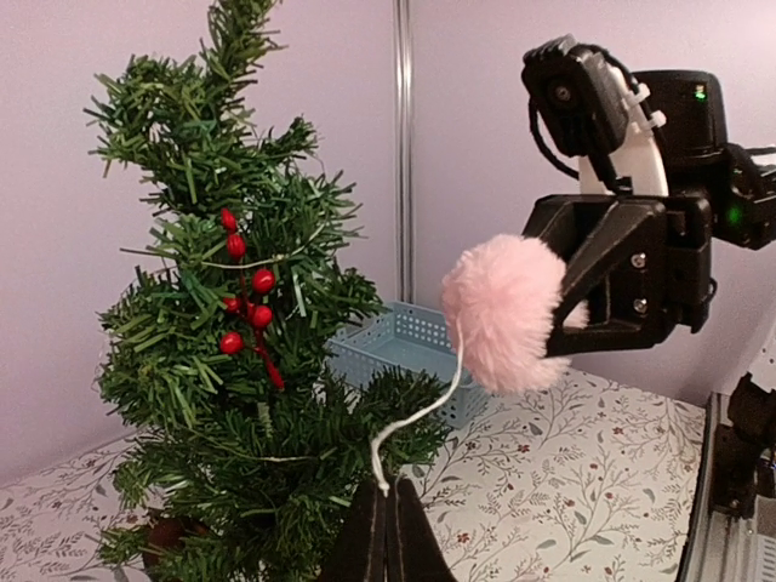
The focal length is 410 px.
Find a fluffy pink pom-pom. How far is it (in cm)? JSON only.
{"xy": [502, 287], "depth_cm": 13.3}
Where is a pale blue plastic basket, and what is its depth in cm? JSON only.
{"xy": [405, 338], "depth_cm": 84.6}
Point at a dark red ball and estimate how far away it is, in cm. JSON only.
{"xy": [264, 278], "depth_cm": 15.3}
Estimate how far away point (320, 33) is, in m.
0.69
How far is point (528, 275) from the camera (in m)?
0.14
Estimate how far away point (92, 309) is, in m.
0.50
